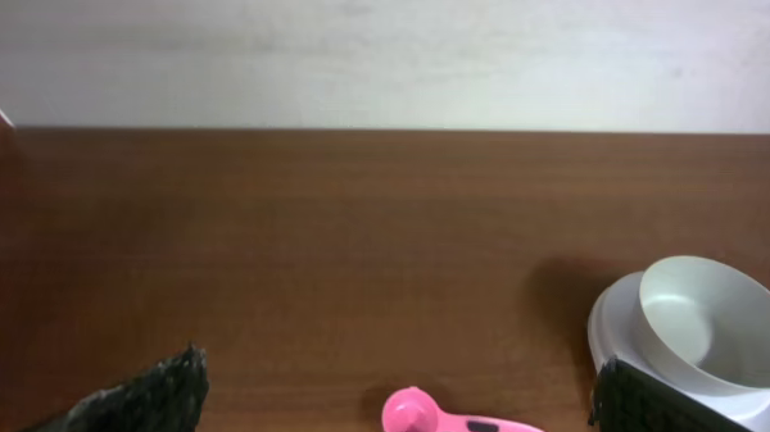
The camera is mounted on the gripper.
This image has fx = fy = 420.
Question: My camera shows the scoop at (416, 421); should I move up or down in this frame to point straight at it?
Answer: down

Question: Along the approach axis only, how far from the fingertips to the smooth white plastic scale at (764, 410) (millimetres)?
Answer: 169

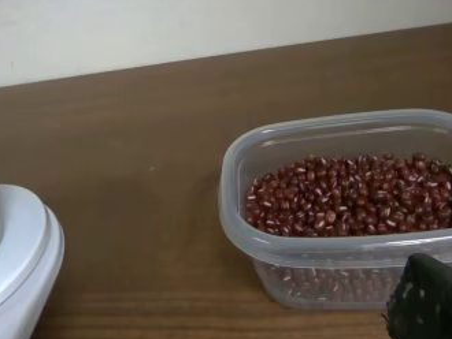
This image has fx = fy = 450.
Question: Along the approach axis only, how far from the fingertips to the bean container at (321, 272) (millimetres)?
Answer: 102

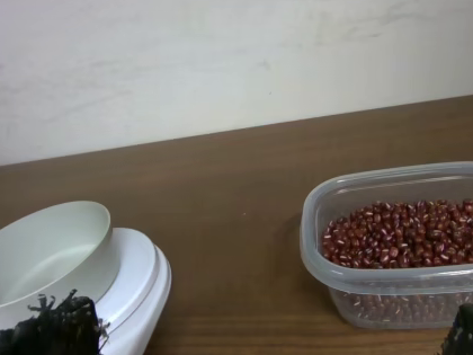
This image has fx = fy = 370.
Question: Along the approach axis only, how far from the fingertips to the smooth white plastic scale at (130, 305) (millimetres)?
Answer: 141

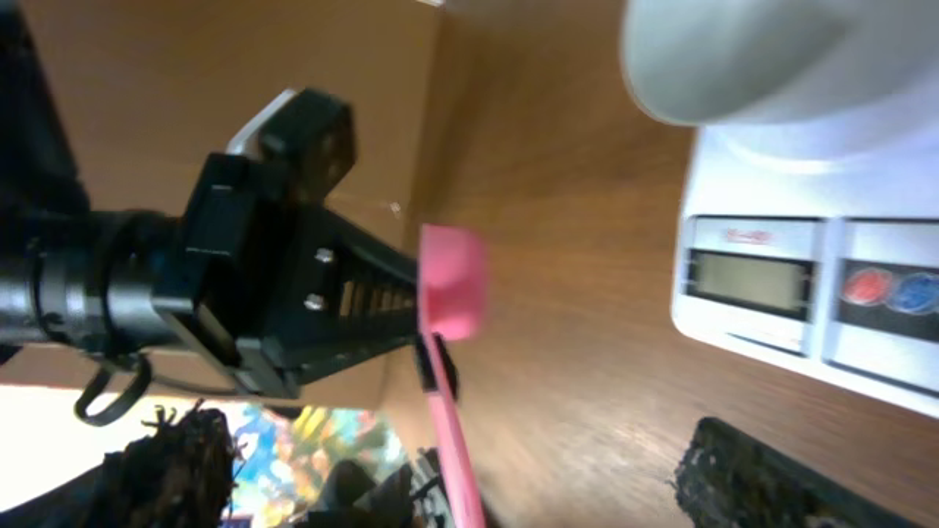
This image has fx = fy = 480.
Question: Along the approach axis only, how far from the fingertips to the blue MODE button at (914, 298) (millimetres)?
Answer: 65

